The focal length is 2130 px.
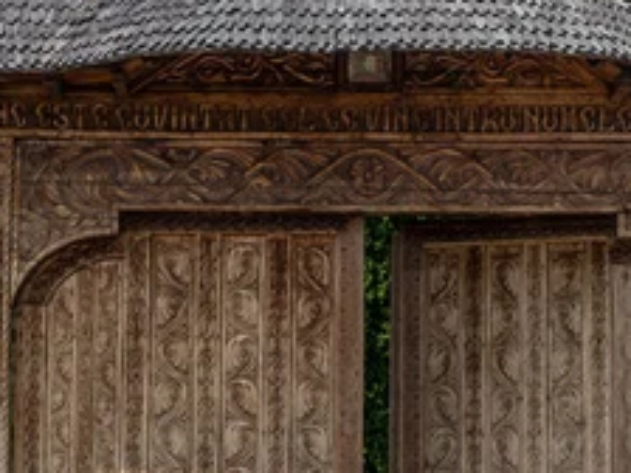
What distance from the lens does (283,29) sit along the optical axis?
463 inches

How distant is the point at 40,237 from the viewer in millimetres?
12636

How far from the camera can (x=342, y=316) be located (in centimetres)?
1302

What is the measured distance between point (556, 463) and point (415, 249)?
1.65 meters

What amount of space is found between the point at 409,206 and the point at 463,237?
1244 mm

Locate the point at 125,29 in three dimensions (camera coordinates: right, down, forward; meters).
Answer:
(-1.08, -1.17, 12.14)

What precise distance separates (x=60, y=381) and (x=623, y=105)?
3784 millimetres

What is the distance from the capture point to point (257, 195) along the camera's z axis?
12608 millimetres

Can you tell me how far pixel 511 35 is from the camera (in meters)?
11.7

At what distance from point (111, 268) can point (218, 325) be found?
2.43 ft

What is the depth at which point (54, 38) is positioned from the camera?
12.5 metres

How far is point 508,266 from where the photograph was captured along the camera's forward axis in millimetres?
13643

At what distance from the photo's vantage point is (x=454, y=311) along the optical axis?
13677 mm

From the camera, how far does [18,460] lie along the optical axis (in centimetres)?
1285

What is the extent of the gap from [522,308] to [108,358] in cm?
265

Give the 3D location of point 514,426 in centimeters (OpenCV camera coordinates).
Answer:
(126, 121, 1351)

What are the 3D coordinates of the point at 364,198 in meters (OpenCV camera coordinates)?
(0.29, -0.22, 12.61)

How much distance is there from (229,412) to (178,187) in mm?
1468
